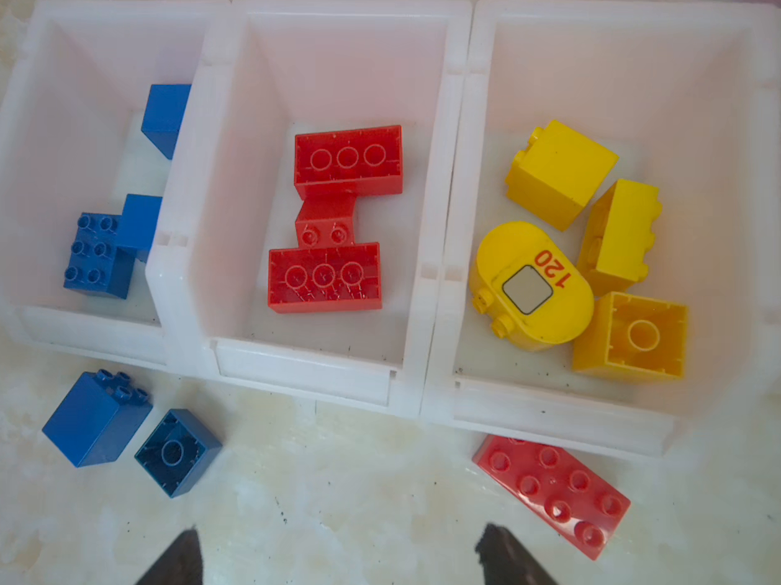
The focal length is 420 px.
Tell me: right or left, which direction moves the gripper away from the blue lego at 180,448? Right.
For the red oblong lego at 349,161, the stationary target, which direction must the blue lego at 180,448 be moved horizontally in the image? Right.
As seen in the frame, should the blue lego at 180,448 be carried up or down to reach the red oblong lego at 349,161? Up.
